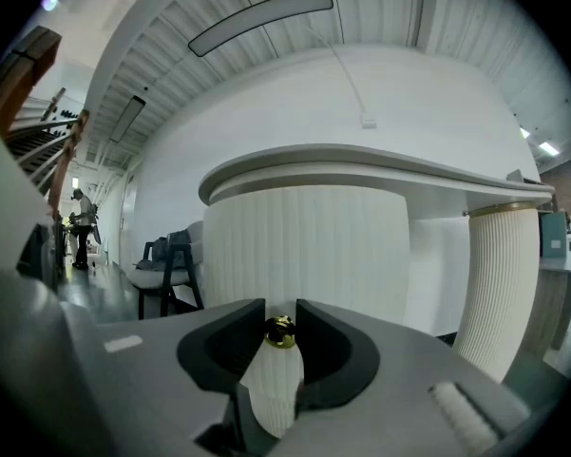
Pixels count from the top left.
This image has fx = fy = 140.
Relative to the camera, the surface at (273, 161) sits at a depth of 16 centimeters.
Relative to the camera, the surface at (393, 218) sits at a depth of 12 centimeters.
Relative to the camera, the surface at (284, 175) sits at a depth of 16 centimeters.
Relative to the camera, the surface at (289, 141) sits at a depth of 81 centimeters.
Relative to the camera, the surface at (395, 262) sits at a depth of 12 centimeters.
